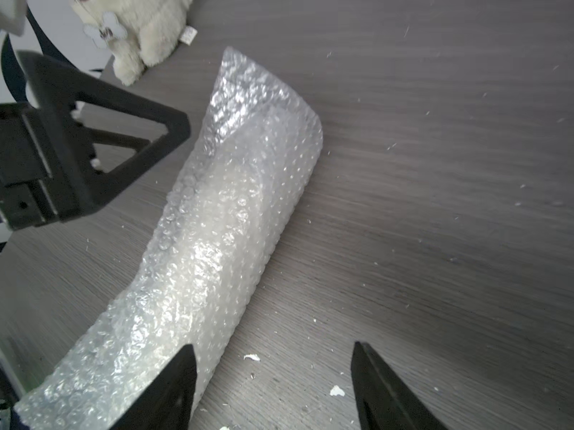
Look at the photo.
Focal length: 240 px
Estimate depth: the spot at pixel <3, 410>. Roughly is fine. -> 28 cm
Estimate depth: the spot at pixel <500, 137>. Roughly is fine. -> 20 cm
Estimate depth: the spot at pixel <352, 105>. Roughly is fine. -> 25 cm
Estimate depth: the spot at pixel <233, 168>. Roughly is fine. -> 19 cm
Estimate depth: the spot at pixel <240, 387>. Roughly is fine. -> 21 cm
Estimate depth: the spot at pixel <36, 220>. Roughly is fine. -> 11 cm
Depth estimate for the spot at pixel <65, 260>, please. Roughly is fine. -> 35 cm
